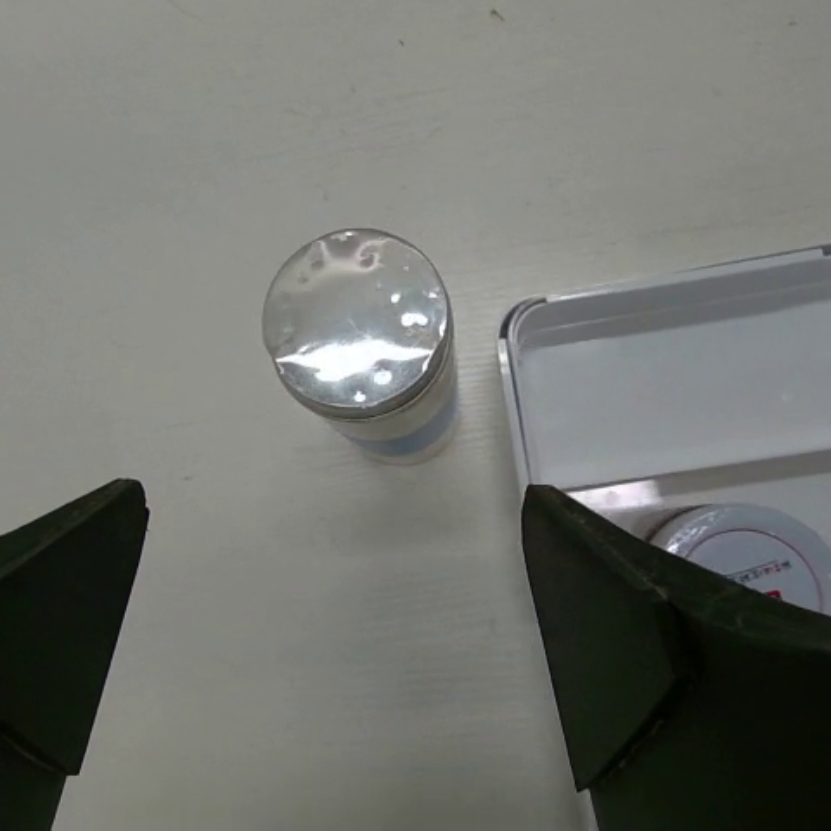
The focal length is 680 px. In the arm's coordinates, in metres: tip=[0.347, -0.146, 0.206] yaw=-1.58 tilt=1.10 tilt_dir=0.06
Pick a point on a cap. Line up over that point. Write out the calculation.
Cap: at (753, 544)
Spot straight below the gripper: (396, 537)
Gap right in the picture ≈ 0.122 m
Gap up in the picture ≈ -0.008 m
Picture right, in the arm's axes = (cos(yaw), sin(yaw)) = (cos(-1.58), sin(-1.58)) = (-0.009, -1.000)
Picture up, in the arm's axes = (-sin(yaw), cos(yaw)) = (1.000, -0.009)
Move = gap right * picture right + gap up * picture up = 0.122 * (-0.009, -1.000) + (-0.008) * (1.000, -0.009) = (-0.009, -0.122) m
New position = tip + move = (0.347, -0.146) + (-0.009, -0.122) = (0.338, -0.268) m
Distance to move = sqrt((-0.009)^2 + (-0.122)^2) = 0.122 m
Lined up to begin with (within 0.02 m)? 0.122 >= 0.02, so no
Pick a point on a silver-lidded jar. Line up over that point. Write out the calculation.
Silver-lidded jar: at (357, 310)
Spot straight below the gripper: (396, 537)
Gap right in the picture ≈ 0.000 m
Gap up in the picture ≈ 0.059 m
Picture right, in the arm's axes = (cos(yaw), sin(yaw)) = (cos(-1.58), sin(-1.58)) = (-0.009, -1.000)
Picture up, in the arm's axes = (-sin(yaw), cos(yaw)) = (1.000, -0.009)
Move = gap right * picture right + gap up * picture up = 0.000 * (-0.009, -1.000) + 0.059 * (1.000, -0.009) = (0.059, -0.001) m
New position = tip + move = (0.347, -0.146) + (0.059, -0.001) = (0.406, -0.147) m
Distance to move = sqrt(0.059^2 + (-0.001)^2) = 0.059 m
Lined up to begin with (within 0.02 m)? 0.059 >= 0.02, so no
